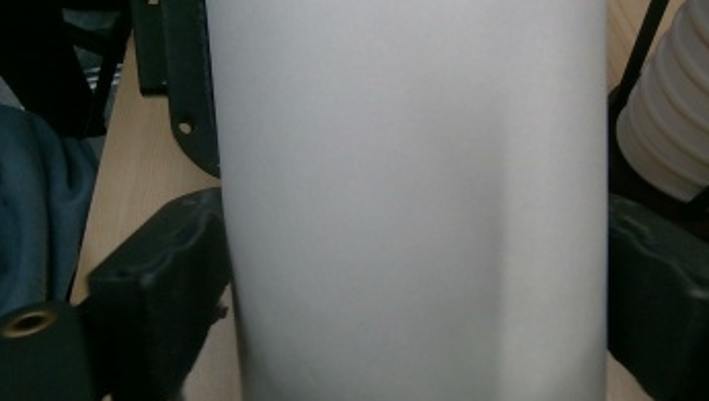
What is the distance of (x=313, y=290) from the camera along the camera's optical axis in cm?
6.5

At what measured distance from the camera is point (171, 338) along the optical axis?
7.0 centimetres

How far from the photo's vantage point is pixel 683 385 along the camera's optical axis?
2.58 inches

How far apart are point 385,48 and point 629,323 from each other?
0.201ft

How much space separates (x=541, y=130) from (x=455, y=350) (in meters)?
0.034

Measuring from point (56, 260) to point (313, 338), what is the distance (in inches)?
8.38

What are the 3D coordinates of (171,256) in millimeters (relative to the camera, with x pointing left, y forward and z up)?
(28, 70, -9)

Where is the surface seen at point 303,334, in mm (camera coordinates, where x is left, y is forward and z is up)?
(8, 67, -20)

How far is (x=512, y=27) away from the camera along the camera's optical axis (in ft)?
0.202

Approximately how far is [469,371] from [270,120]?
4.7 centimetres

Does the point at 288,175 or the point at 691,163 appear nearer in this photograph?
the point at 288,175

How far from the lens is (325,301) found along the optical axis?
6.5cm

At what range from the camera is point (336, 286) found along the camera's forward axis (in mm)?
64

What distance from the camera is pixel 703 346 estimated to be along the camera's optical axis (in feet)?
0.207

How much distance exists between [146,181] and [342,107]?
0.227m

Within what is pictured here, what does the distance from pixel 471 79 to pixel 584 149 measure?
23mm

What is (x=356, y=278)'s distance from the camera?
0.208 ft

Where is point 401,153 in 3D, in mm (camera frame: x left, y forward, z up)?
(-6, 61, 6)

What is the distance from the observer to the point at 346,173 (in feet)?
0.204

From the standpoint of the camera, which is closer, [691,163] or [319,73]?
[319,73]
